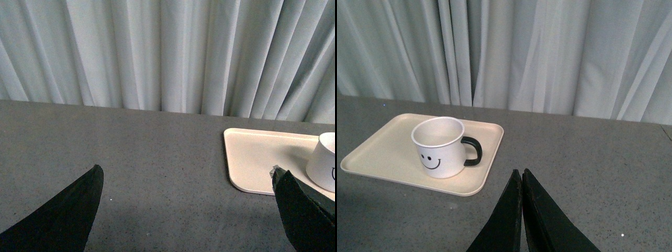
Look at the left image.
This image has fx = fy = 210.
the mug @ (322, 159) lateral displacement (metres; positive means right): +0.273
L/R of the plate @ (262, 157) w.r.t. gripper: right
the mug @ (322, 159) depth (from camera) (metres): 0.373
